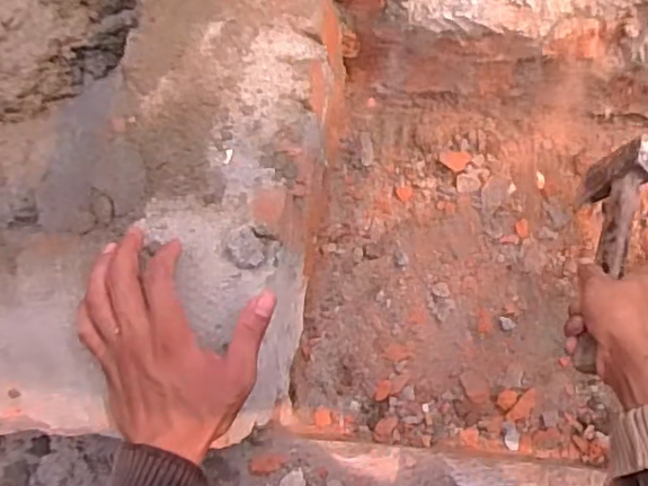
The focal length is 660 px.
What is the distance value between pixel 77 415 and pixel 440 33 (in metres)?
0.47

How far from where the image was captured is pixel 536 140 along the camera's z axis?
31.77 inches

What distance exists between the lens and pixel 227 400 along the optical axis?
1.550ft

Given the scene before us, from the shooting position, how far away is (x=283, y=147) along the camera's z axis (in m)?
0.56

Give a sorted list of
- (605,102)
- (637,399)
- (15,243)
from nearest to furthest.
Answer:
(637,399) → (15,243) → (605,102)

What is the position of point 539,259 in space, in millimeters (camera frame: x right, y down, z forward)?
(264, 21, 789)

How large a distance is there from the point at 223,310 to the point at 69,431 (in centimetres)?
15.0

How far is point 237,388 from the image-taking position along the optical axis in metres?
0.47

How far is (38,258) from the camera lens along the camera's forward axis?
1.799 feet

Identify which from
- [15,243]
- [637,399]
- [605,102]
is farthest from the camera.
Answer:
[605,102]

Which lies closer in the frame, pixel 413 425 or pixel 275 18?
pixel 275 18

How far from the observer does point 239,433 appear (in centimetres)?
55.4

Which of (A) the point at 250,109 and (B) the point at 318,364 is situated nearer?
(A) the point at 250,109

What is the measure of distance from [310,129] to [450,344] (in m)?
0.33

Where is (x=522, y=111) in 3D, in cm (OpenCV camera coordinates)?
(24.4, -16.0, 80.7)

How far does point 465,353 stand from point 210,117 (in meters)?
0.41

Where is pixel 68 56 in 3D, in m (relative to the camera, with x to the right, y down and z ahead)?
(-0.267, -0.194, 0.774)

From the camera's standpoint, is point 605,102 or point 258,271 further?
point 605,102

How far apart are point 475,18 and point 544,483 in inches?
18.40

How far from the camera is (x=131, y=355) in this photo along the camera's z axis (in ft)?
1.57

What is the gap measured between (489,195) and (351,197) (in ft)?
0.56

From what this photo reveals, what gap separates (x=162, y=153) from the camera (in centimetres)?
55.1

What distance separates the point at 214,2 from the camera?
57.5cm
